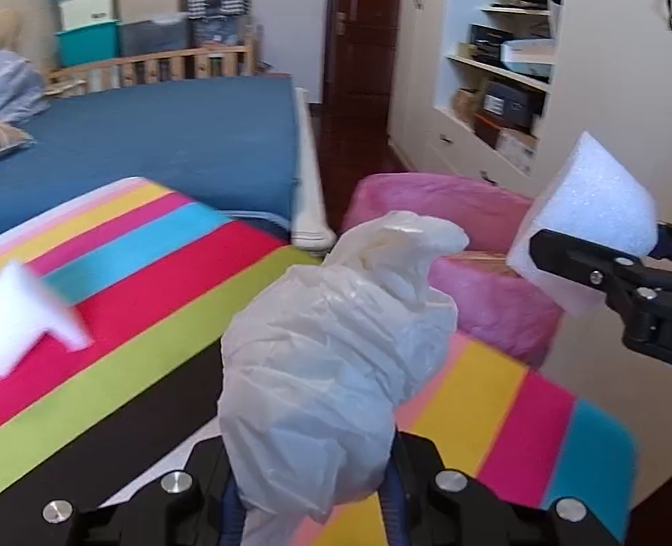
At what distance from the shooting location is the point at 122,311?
262 millimetres

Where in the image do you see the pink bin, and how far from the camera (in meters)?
[487, 309], 0.292 meters

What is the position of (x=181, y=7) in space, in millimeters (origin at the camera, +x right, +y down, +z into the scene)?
(-1146, -2081, 2469)

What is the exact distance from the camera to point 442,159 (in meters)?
1.89

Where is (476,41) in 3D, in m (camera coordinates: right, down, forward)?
(0.698, -1.158, 1.686)

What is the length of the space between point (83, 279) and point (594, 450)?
395 millimetres

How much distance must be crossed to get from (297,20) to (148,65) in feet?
5.06

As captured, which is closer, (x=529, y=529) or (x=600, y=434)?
(x=529, y=529)

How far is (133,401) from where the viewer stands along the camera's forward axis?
20.1 cm

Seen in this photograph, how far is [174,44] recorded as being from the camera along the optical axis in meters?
2.62

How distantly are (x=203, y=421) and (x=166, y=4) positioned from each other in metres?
3.34

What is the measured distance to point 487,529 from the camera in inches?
2.30

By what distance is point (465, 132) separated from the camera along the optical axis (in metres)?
1.60

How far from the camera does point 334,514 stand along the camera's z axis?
16.2 centimetres

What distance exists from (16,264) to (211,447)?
0.22m

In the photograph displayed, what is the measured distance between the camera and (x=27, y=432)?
0.17 meters

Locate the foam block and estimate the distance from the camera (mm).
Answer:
[589,210], 149 mm

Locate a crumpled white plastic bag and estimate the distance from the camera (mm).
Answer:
(330, 375), 82 mm

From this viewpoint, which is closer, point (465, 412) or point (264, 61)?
point (465, 412)

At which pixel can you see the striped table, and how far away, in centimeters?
(54, 453), 16.3 centimeters

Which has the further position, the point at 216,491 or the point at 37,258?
the point at 37,258

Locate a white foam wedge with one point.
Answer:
(8, 329)
